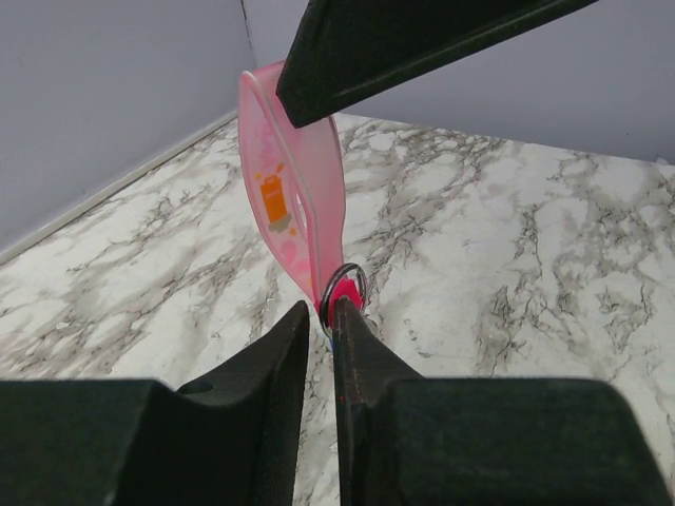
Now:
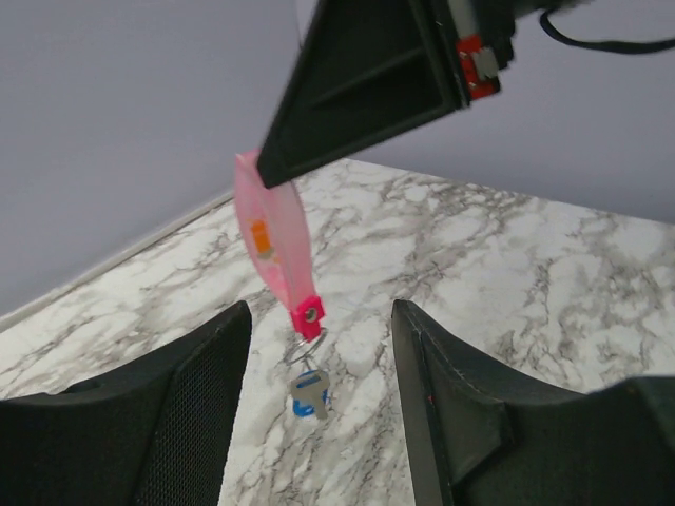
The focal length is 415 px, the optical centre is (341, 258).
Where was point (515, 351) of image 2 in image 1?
[511, 309]
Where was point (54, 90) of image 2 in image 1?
out of view
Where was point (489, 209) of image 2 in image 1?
[463, 155]
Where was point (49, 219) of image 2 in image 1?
out of view
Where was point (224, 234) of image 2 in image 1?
[165, 199]
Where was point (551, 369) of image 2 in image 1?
[552, 326]
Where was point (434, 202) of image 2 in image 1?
[402, 151]
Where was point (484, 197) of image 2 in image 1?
[456, 142]
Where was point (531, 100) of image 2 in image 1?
hidden
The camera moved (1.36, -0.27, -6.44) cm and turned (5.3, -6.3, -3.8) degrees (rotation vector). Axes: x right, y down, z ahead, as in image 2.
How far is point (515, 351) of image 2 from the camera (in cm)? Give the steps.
In image 1: (511, 309)
Lens distortion: small
Without the rotation = (511, 309) rotated by (-5.3, 6.3, 3.8) degrees = (565, 366)
Shift in x = 565 − 515 = 50 px
Pixels from centre = 565 − 341 = 224 px
Depth = (focal length × move right − pixels from centre × move ahead) / shift = (415 × 1.36 − 224 × (-6.44)) / 50 = (564.4 − (-1442.56)) / 50 = 2006.96 / 50 = 40.1 cm
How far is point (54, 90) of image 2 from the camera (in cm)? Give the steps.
In image 1: out of view, so can't triangulate
Depth ≈ 49.1 cm
